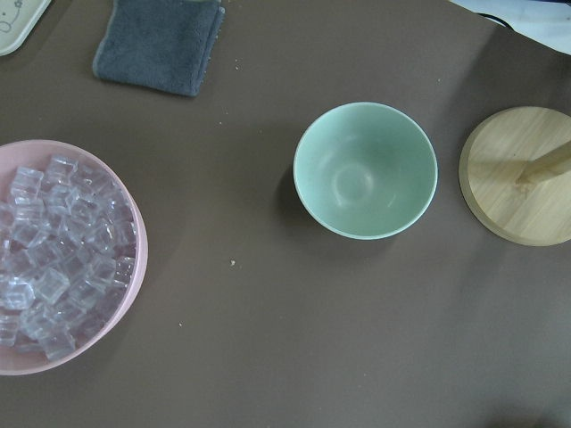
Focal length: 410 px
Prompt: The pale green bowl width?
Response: 5.3 in

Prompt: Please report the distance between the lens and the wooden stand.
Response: 16.9 in

